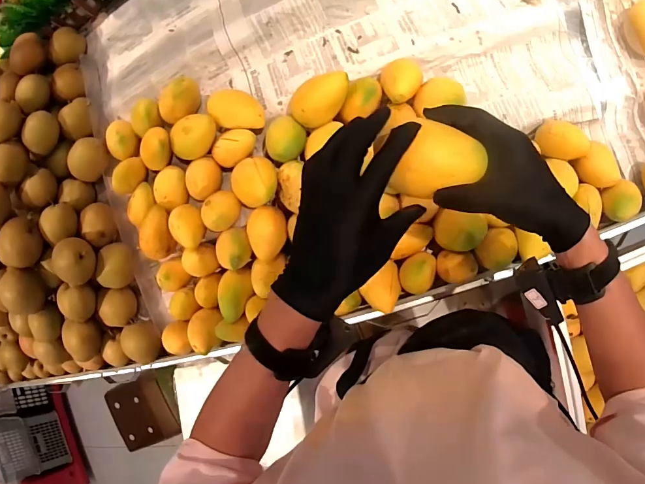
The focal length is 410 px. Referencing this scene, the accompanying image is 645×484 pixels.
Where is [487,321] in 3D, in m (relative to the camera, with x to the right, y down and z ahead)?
(0.229, 0.113, 0.525)

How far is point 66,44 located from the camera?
0.624 metres

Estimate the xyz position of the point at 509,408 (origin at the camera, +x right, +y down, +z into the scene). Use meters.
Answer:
(0.165, 0.152, 0.313)

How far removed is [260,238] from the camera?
2.027 ft

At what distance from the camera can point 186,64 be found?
2.100 ft

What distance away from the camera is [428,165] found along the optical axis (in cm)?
32.7

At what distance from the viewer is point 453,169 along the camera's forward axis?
32.7cm

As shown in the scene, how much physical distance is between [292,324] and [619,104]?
632mm

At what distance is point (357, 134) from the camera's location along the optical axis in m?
0.327

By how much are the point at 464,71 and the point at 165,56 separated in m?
0.520

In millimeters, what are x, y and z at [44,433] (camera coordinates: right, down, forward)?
(-1914, 1311, 2038)

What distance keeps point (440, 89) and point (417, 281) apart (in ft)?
0.894

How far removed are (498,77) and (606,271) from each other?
0.384m

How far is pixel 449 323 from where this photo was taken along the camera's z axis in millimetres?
572

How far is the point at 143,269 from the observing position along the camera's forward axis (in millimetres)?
734

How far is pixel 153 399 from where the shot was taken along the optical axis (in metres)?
1.883

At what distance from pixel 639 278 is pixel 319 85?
0.703 m

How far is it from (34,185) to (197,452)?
0.589 metres

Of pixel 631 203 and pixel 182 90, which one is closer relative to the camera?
pixel 631 203
